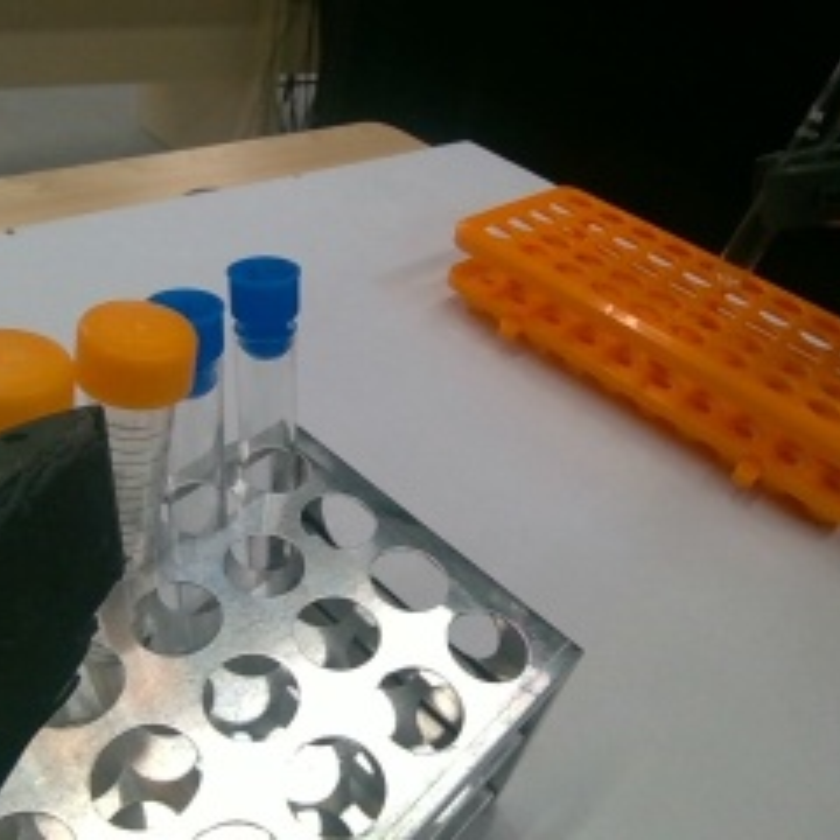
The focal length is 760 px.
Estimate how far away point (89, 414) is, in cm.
8.5
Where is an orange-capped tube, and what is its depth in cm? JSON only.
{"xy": [1, 369], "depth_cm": 12.0}
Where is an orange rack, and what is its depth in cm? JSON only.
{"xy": [768, 379], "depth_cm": 34.6}
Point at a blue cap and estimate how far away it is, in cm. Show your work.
Position in the image: (264, 274)
Endpoints: (264, 257), (264, 358)
Size in pixels = 358 - 257 = 101 px
Actual size ≈ 2.3 cm
Distance from the camera = focal length · actual size / size in pixels = 760 · 2.3 / 101 = 17.3 cm
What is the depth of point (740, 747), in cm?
24.8
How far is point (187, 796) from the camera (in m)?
0.131
